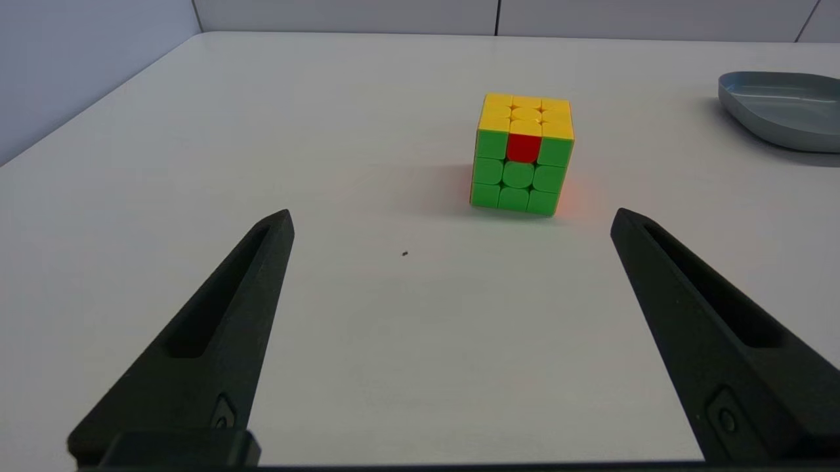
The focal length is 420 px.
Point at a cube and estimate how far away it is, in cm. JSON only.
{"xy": [526, 132], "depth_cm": 24.5}
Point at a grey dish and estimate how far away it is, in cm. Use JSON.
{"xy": [783, 103], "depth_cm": 40.5}
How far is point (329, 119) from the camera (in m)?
0.380
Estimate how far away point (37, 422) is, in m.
0.174
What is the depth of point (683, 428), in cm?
17.3
